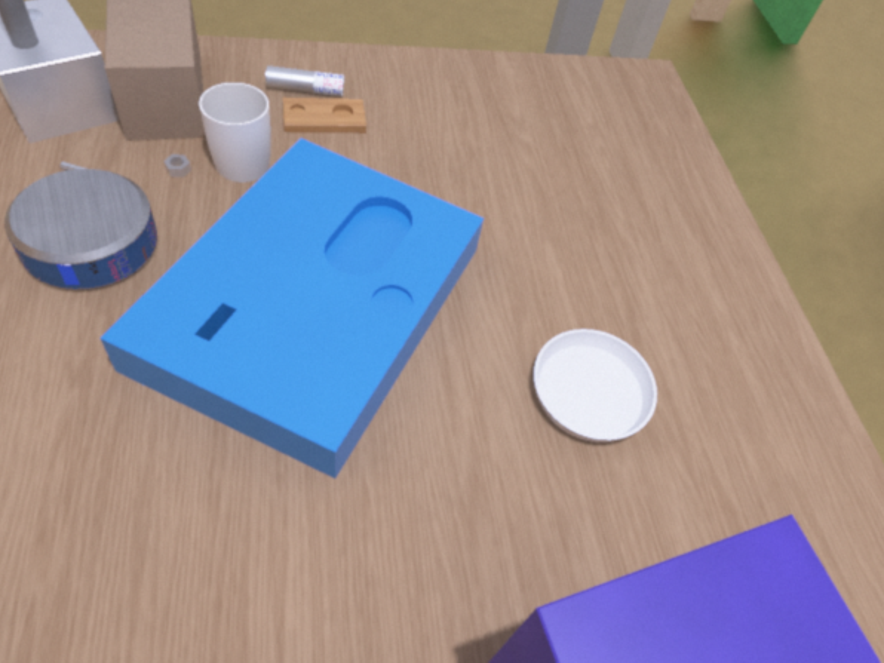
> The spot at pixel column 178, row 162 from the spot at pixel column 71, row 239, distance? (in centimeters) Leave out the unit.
12.2
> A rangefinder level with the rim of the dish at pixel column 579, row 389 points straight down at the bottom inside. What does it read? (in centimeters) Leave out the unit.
1.2
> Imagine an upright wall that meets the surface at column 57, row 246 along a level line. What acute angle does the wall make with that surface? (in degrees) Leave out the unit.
88
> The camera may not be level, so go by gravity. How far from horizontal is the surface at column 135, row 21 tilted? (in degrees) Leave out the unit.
0
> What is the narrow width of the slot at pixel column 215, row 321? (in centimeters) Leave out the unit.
1.0
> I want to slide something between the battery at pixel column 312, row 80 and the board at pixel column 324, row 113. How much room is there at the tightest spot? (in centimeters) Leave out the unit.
0.7
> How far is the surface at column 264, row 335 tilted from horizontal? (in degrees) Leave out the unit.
0
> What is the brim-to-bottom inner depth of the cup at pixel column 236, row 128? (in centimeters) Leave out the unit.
5.4
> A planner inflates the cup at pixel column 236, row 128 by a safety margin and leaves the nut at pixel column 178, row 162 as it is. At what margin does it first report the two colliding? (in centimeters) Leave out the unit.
1.7
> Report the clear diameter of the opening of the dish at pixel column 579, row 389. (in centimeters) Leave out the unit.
8.2
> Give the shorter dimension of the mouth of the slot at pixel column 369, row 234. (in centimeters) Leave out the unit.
4.3
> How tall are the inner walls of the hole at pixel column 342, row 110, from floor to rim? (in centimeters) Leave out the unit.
0.6
